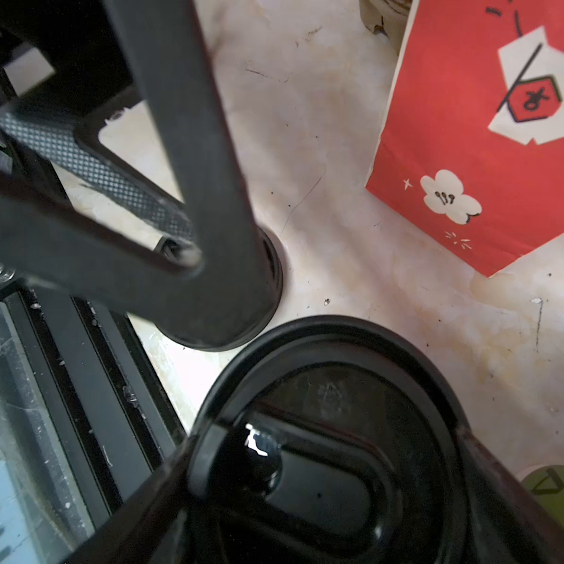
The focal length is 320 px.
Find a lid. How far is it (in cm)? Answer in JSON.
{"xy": [325, 473], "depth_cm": 7.8}
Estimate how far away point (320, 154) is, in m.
0.26
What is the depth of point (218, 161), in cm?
5.0
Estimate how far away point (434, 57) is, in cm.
12.6
